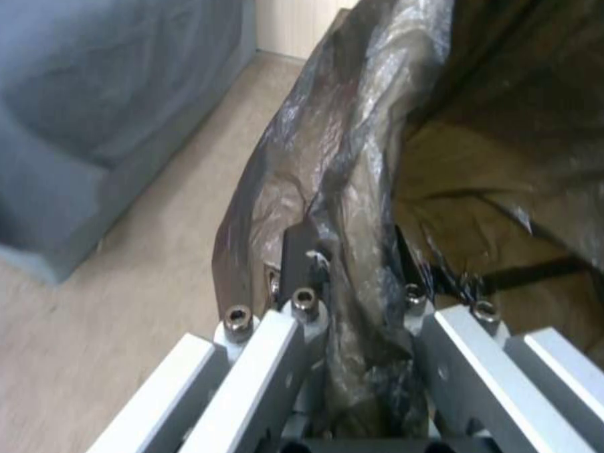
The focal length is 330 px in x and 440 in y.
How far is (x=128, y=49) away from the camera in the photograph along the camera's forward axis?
49.6cm

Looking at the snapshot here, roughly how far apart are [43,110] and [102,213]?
206mm

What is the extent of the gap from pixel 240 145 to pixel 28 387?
502 millimetres

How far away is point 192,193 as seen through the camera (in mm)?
667

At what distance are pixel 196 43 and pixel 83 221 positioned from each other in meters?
0.353

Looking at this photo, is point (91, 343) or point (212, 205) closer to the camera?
point (91, 343)

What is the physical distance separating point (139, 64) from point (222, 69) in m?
0.321

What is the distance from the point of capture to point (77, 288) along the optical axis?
0.529 meters

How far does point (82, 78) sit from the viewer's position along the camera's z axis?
0.434 metres

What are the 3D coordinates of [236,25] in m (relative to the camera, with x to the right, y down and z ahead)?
(-0.159, -0.368, 0.794)

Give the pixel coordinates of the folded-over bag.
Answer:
(348,203)

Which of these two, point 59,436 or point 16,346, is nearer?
point 59,436

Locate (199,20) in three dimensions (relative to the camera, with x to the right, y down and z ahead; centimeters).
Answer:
(-20.4, -30.8, 64.7)

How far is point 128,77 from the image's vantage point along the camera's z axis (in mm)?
504

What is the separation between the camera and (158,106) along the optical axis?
58.2 centimetres

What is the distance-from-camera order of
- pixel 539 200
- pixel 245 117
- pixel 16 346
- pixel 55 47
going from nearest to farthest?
pixel 539 200
pixel 55 47
pixel 16 346
pixel 245 117

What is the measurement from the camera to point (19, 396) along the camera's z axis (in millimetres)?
429

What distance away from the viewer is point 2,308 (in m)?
0.502
